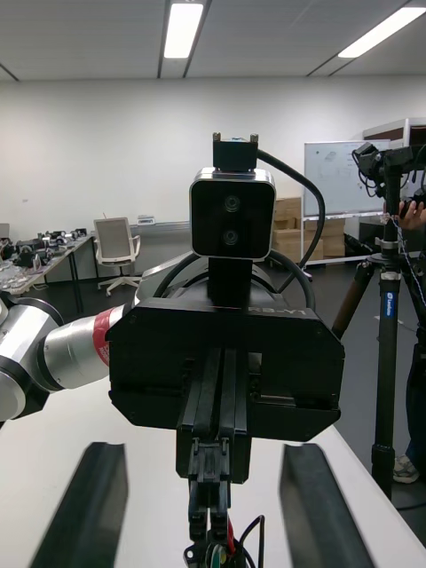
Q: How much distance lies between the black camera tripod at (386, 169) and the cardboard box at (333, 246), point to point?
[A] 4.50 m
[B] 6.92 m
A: A
